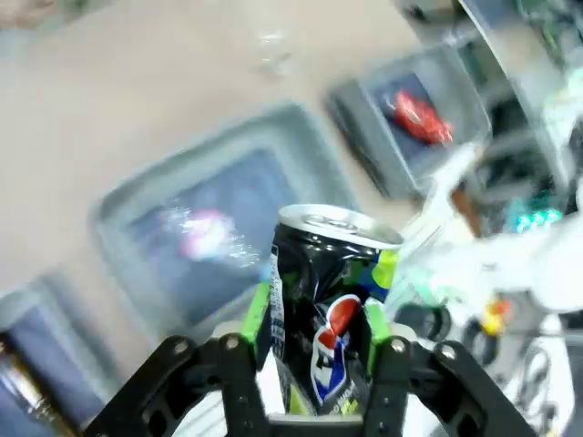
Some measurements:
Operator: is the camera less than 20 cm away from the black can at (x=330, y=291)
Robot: Yes.
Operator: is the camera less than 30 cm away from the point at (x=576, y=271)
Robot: No.
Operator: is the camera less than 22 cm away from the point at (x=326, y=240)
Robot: Yes.
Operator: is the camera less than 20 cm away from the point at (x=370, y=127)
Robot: No.
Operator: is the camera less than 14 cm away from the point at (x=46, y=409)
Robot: No.
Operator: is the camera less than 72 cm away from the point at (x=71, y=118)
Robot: Yes.
